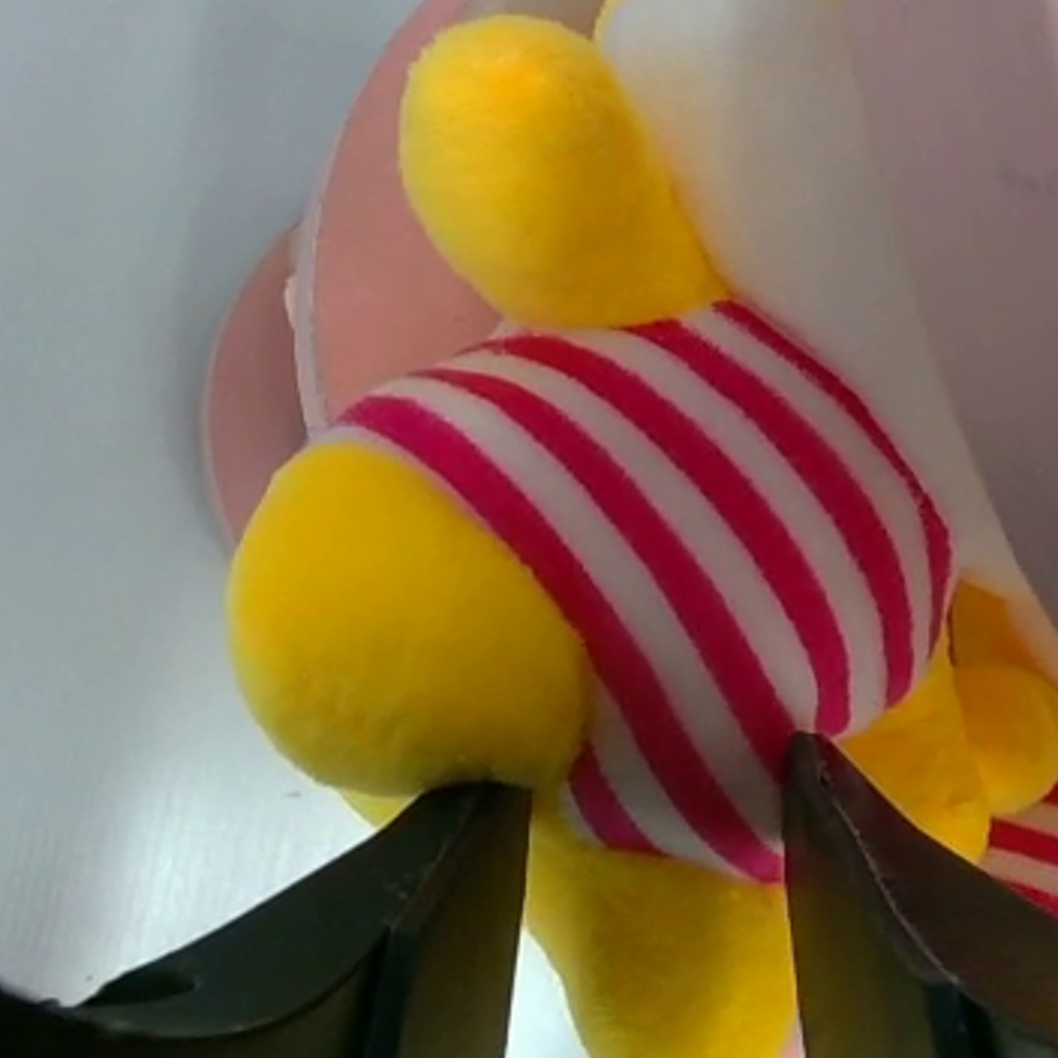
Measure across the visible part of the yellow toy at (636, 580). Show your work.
Physical span ≈ 12.8 cm
Edges: (440, 37), (792, 1010)
Span in pixels = √((792 - 440)² + (1010 - 37)²) = 1035 px
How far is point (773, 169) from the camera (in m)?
0.130
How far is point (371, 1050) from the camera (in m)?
0.073
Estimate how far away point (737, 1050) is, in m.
0.152
